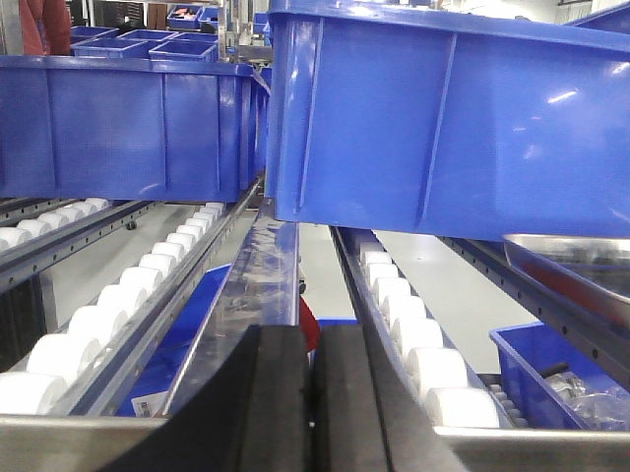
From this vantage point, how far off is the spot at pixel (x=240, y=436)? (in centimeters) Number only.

6.8

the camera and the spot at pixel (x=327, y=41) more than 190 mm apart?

Yes.

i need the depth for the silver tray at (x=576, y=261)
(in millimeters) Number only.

358

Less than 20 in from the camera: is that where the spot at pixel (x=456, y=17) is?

Yes.

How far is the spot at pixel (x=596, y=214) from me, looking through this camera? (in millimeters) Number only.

406

